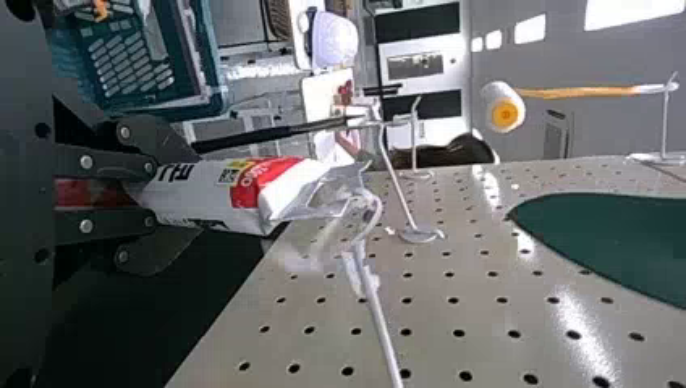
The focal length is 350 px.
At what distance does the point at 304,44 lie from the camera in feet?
4.633

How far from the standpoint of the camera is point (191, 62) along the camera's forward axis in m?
0.417

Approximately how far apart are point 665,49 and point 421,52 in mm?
5416

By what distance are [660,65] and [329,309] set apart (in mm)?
2919

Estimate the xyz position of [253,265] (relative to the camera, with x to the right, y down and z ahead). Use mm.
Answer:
(-83, 64, 304)

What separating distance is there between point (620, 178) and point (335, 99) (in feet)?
5.142

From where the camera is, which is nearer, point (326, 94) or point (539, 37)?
point (326, 94)

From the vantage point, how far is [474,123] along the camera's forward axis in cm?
660.6

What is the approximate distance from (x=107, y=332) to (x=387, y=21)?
304.07 inches

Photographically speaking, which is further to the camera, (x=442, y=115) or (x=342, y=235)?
(x=442, y=115)

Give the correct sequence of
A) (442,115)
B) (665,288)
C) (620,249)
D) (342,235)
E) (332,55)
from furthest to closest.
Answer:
1. (442,115)
2. (332,55)
3. (342,235)
4. (620,249)
5. (665,288)

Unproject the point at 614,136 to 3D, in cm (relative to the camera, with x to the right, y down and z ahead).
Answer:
(205.0, -43.2, 269.0)

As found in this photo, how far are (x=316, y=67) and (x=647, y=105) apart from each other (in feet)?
7.538

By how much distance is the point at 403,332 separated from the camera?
0.674 feet

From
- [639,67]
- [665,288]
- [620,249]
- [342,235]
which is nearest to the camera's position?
[665,288]

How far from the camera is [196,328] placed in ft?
0.757

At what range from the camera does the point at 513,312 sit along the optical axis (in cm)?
20.4

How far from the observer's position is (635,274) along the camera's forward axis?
22.2 centimetres

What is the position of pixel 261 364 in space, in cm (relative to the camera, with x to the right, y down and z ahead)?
(-4.8, 9.6, 19.4)

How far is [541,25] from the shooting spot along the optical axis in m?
3.716

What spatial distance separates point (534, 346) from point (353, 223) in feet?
0.655

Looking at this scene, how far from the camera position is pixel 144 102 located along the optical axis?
446 mm

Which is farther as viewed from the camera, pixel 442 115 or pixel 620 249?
pixel 442 115
